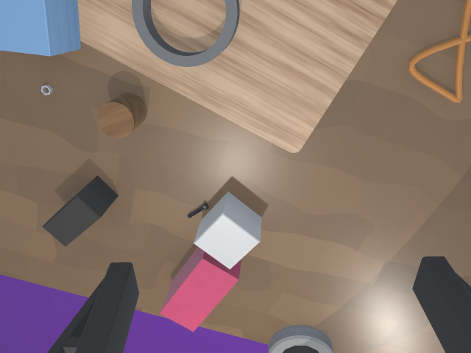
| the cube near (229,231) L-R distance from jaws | 2.0 cm to the left |
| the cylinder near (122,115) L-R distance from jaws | 12.4 cm to the left |
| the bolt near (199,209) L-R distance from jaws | 5.7 cm to the left |
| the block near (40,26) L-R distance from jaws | 18.1 cm to the left |
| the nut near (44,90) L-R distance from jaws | 21.9 cm to the left |
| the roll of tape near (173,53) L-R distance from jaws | 7.2 cm to the left |
